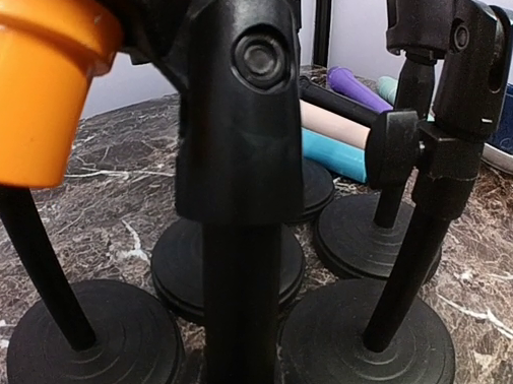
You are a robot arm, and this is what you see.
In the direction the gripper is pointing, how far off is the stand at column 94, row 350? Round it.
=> ~5 cm.
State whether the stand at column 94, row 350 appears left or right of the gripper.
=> Left.
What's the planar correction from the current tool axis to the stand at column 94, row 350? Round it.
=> 8 cm left, then 7 cm down.
